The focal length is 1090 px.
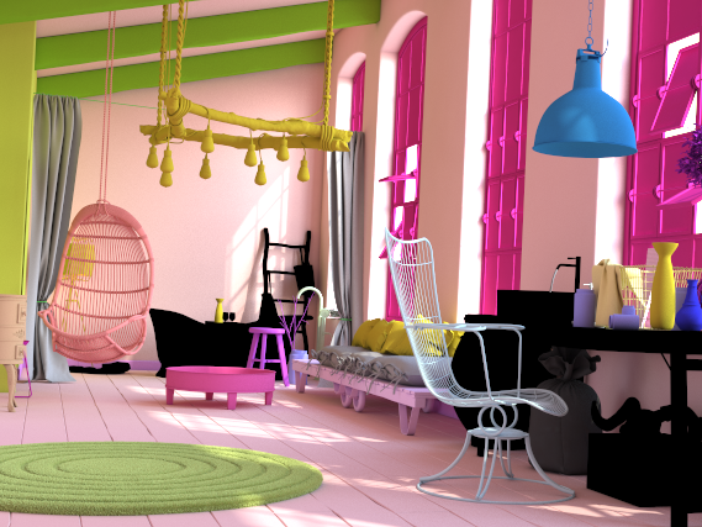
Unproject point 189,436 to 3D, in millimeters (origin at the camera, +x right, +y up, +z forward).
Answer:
(-1002, -1078, 6911)

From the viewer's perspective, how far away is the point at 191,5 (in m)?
10.4

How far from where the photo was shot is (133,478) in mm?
4901

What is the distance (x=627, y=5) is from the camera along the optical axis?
22.0 ft

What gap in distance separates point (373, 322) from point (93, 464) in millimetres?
4731

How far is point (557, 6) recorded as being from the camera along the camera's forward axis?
7.32 metres

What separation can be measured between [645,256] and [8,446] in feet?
12.2

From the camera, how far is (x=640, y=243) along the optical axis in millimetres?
6491

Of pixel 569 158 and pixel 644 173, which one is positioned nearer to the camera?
pixel 644 173

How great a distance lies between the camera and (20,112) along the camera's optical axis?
9.51 meters

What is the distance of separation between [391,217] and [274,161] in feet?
8.38

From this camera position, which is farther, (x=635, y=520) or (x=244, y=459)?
(x=244, y=459)

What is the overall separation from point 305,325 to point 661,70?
7.44 meters

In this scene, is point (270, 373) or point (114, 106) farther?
point (114, 106)

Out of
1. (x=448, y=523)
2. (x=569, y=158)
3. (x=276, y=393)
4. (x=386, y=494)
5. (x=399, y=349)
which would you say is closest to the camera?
(x=448, y=523)

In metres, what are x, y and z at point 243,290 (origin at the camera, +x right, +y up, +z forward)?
(-1.28, -0.33, 13.26)

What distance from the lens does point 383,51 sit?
11440 millimetres

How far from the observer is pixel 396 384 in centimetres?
755

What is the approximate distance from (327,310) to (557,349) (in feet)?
21.5

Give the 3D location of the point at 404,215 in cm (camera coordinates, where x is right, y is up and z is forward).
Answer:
(54, 48, 1102)

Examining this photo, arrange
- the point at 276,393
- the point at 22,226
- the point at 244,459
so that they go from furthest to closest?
1. the point at 276,393
2. the point at 22,226
3. the point at 244,459

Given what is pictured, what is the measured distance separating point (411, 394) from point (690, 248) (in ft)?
7.23

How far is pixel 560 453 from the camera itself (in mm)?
5796
